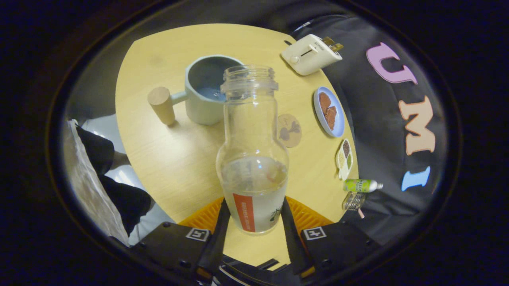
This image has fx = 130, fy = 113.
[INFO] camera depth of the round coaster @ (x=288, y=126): 30 centimetres.
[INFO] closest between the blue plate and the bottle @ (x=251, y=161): The bottle.
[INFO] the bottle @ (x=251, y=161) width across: 5 centimetres.
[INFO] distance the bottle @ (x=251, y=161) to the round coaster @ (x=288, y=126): 24 centimetres.
